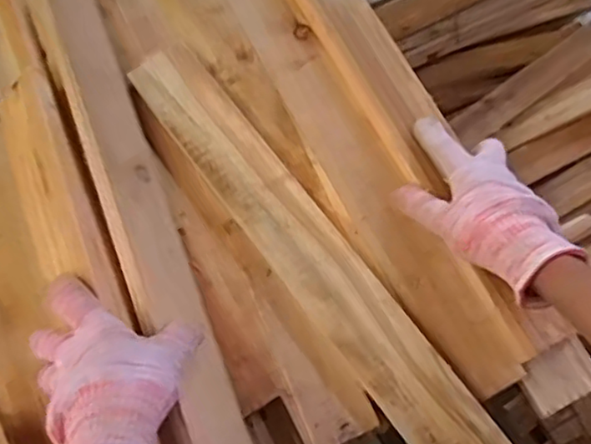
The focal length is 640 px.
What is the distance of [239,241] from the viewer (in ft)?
1.847

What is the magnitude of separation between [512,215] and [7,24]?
0.474m

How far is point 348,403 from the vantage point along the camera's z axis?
52.4cm

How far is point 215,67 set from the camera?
2.017ft

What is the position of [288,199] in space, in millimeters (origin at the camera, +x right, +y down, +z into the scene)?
(-7, -19, 563)

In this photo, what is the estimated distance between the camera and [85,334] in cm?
43.6

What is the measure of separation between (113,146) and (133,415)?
0.239m

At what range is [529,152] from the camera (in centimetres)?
114.0

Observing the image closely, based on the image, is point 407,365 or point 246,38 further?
point 246,38

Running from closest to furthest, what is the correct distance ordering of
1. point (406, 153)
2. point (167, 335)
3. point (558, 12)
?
point (167, 335)
point (406, 153)
point (558, 12)

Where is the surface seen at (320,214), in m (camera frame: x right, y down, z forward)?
(0.021, -0.006, 0.560)

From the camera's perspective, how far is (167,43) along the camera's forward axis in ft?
2.048

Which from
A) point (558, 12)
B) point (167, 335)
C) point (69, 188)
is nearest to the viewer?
point (167, 335)

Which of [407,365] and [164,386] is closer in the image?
[164,386]

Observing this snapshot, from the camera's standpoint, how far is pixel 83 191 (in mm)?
518

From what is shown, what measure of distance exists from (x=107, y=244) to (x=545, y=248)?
334 millimetres

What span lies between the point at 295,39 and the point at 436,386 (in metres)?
0.345

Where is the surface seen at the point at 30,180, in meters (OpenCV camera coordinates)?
(-0.225, -0.035, 0.538)

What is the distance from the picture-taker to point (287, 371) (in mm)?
526

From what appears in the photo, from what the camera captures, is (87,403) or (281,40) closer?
(87,403)

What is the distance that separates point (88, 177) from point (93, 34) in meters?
0.149

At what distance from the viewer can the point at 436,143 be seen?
0.561m

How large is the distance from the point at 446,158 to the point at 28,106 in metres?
0.353
